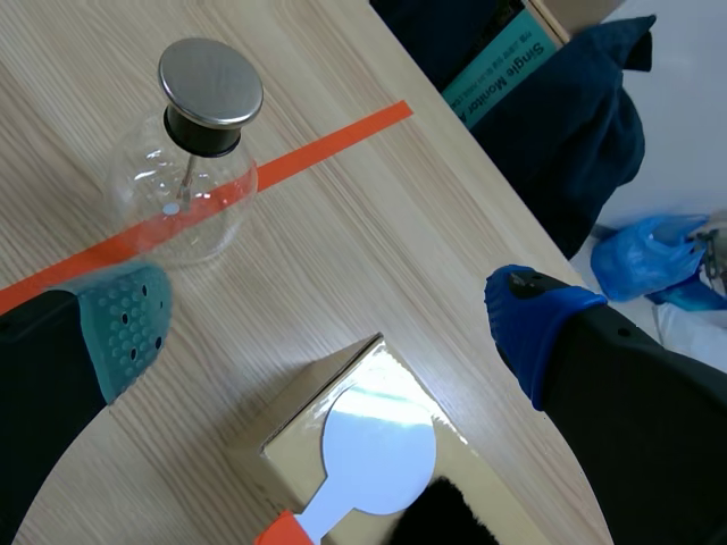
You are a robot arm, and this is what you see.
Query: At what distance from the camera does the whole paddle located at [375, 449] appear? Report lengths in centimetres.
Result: approximately 24 centimetres
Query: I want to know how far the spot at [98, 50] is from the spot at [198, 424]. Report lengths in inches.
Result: approximately 12 inches
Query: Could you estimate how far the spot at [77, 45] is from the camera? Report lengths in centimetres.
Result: approximately 35 centimetres
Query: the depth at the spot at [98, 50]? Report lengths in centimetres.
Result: approximately 36 centimetres
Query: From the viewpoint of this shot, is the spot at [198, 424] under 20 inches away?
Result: yes
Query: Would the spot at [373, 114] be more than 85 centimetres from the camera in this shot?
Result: no
